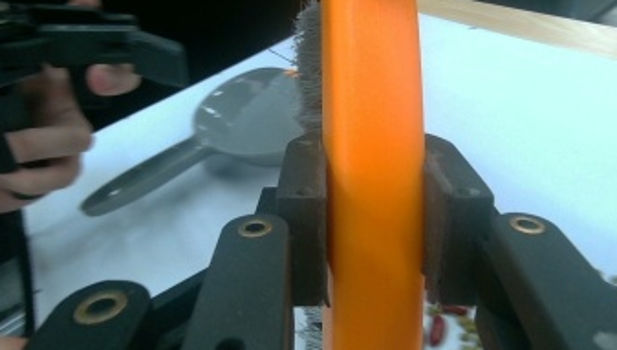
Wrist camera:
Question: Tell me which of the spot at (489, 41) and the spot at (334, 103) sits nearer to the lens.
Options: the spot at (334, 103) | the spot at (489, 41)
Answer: the spot at (334, 103)

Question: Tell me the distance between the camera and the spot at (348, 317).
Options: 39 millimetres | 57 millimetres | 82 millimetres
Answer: 82 millimetres

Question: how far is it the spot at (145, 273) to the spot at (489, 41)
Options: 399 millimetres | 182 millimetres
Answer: 399 millimetres

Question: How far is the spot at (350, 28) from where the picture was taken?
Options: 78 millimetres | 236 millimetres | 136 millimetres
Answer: 78 millimetres

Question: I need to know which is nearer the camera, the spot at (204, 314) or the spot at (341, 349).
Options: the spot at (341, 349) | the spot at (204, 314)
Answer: the spot at (204, 314)

